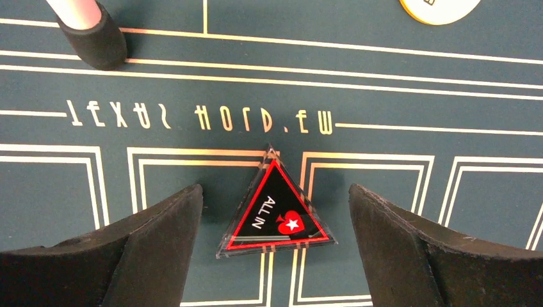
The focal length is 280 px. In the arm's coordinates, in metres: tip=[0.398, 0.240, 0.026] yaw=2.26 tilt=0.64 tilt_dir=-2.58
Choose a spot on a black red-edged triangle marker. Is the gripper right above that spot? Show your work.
Black red-edged triangle marker: pixel (276, 224)
Going straight down, the gripper lands at: (272, 204)
Offset right in the image ≈ 0.002 m
Offset up in the image ≈ -0.012 m
Image right, in the arm's axes = (cos(yaw), sin(yaw)) = (cos(2.26), sin(2.26)) = (-0.636, 0.772)
Image up, in the arm's axes = (-sin(yaw), cos(yaw)) = (-0.772, -0.636)
Move = offset right × image right + offset up × image up = 0.002 × (-0.636, 0.772) + (-0.012) × (-0.772, -0.636) = (0.008, 0.009) m
New position = tip + move = (0.398, 0.240) + (0.008, 0.009) = (0.406, 0.249) m
Length of the move = √(0.008² + 0.009²) = 0.012 m
Lined up (within 0.02 m)? 0.012 < 0.02, so yes
